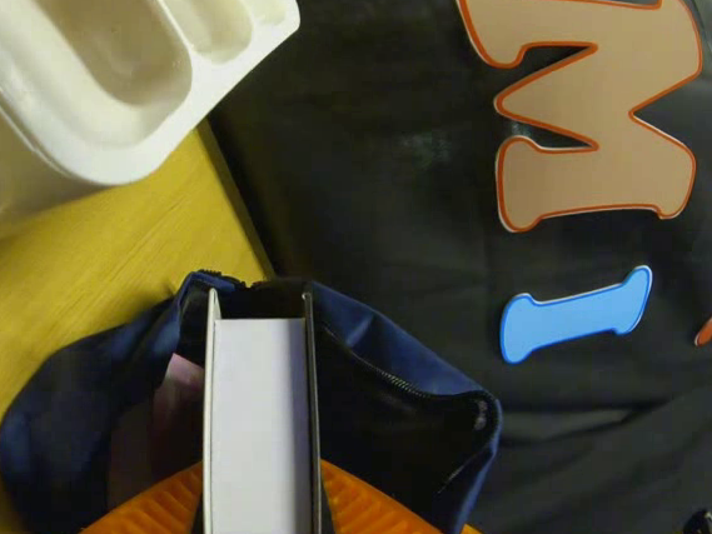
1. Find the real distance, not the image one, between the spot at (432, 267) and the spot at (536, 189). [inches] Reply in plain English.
Straight-line distance, the spot at (432, 267) to the spot at (536, 189): 7.2 inches.
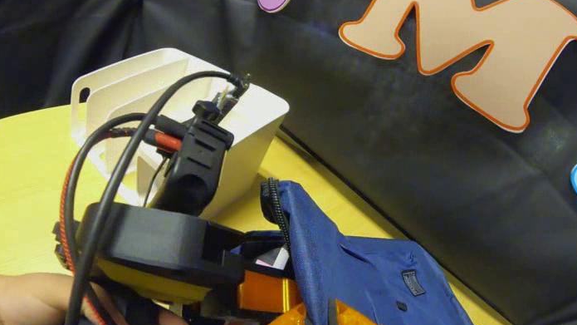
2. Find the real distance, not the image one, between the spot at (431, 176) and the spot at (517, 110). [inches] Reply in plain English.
Straight-line distance, the spot at (431, 176) to the spot at (517, 110): 8.7 inches.
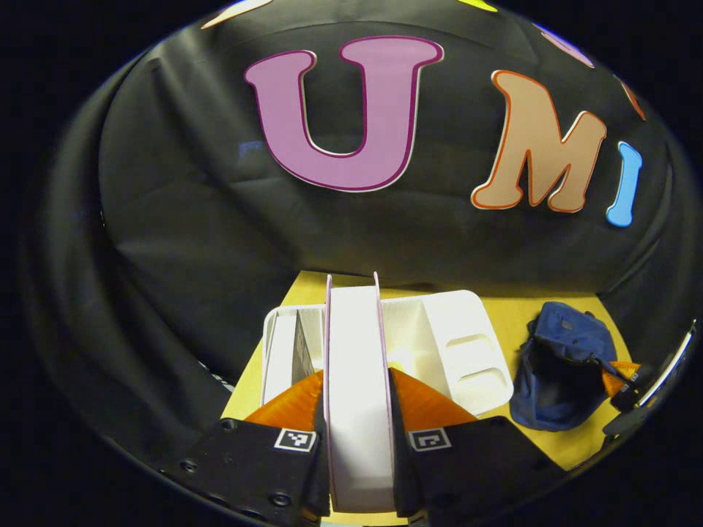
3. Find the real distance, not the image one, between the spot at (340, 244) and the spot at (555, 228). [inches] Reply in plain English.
Straight-line distance, the spot at (340, 244) to the spot at (555, 228): 20.3 inches.
